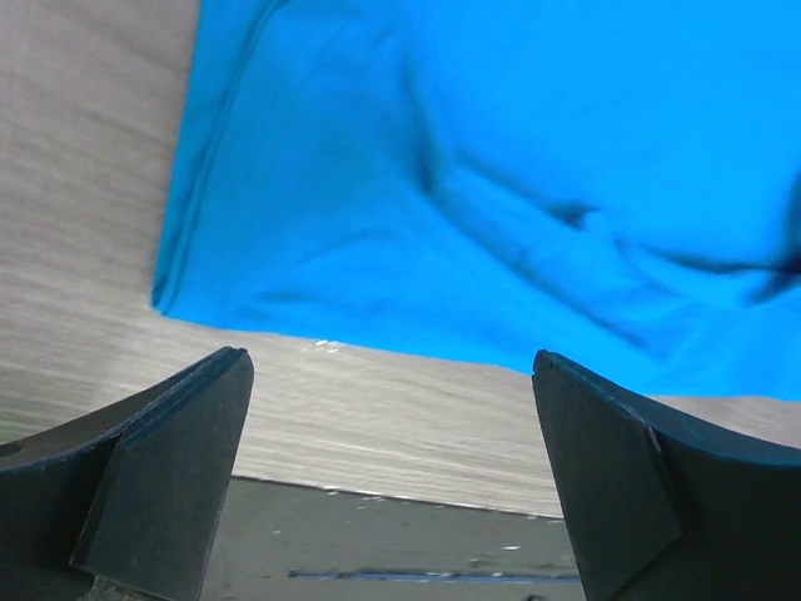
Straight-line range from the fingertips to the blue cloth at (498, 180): 12 cm.
